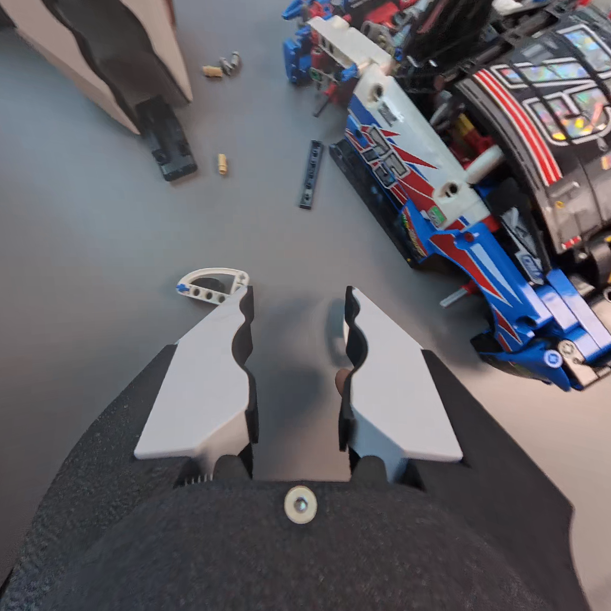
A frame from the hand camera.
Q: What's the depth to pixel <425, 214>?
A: Around 15.4 cm
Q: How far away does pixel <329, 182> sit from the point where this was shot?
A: Around 18.7 cm
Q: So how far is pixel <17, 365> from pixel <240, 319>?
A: Around 17.1 cm
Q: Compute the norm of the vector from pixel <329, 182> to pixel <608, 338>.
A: Around 16.6 cm
